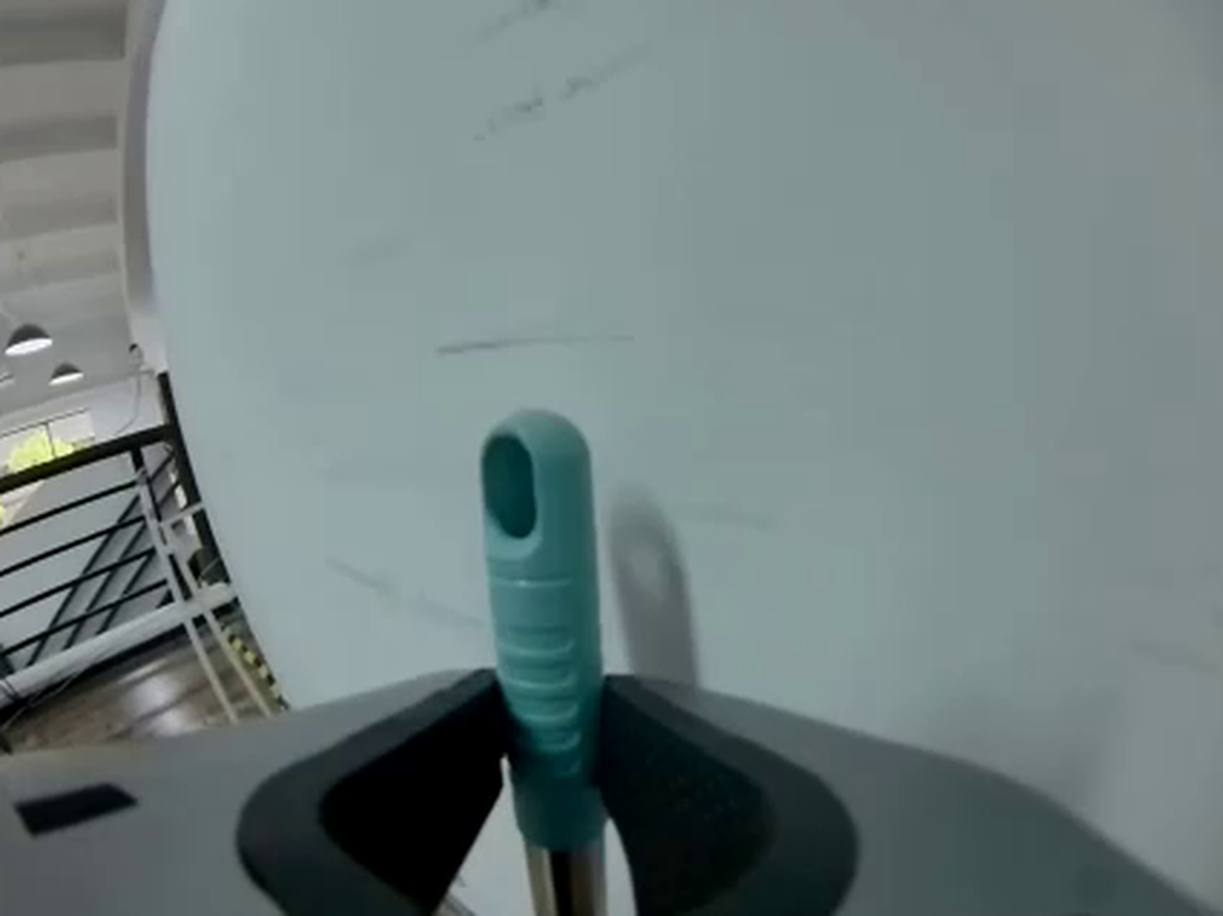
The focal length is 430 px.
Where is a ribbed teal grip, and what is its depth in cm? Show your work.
Location: (538, 469)
Endpoints: (496, 633), (599, 627)
Size in the image = √((599 - 496)² + (633 - 627)²) = 103 px
True size ≈ 2.3 cm
Distance = focal length × true size / size in the image = 430 × 2.3 / 103 = 9.6 cm
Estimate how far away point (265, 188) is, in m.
0.216
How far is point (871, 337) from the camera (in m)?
0.066
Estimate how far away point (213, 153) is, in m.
0.288
